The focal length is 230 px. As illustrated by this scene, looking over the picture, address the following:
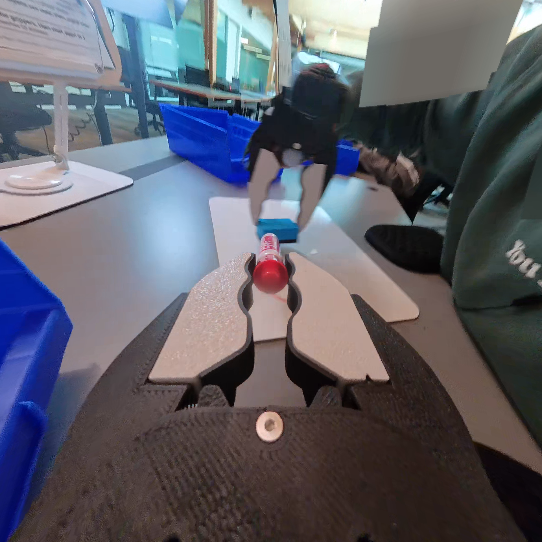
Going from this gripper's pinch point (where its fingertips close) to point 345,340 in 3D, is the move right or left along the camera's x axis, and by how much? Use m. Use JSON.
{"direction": "right", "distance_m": 0.025}

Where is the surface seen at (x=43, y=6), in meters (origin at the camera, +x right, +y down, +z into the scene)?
(-0.274, -0.318, 0.274)

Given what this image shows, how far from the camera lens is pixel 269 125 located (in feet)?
0.810

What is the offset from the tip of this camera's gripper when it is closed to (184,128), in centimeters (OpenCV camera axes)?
(-20.4, -32.8, 39.4)

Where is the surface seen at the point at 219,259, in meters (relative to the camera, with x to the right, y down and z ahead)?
(-0.065, -0.015, 0.290)

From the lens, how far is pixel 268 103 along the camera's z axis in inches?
178.16

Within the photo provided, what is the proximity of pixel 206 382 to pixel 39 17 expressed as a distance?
470 mm

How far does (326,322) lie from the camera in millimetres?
81

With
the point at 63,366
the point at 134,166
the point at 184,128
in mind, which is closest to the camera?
the point at 63,366

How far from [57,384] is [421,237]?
19.87 inches

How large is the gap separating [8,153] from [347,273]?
2.965 metres

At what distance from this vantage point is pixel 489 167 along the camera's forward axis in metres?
0.269

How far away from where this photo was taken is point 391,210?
0.561 metres

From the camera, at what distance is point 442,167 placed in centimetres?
35.5

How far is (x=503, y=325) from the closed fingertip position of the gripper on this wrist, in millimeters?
268

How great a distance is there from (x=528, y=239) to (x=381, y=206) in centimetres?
36.9

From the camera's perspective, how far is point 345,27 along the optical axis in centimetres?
478.6

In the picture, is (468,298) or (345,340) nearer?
(345,340)

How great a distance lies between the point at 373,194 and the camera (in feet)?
2.095

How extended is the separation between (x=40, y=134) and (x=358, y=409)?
370.9cm

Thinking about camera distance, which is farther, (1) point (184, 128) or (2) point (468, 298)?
(1) point (184, 128)

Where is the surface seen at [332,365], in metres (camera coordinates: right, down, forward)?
(0.018, 0.028, 0.067)

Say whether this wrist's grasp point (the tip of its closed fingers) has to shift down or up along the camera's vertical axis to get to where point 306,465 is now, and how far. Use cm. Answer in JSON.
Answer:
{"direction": "down", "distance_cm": 4.7}

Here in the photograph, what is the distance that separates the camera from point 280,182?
1.906 feet

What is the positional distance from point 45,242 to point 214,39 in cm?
593.3

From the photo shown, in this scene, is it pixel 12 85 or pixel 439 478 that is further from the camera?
pixel 12 85

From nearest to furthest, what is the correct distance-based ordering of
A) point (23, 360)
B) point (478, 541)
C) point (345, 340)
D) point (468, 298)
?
1. point (478, 541)
2. point (345, 340)
3. point (23, 360)
4. point (468, 298)
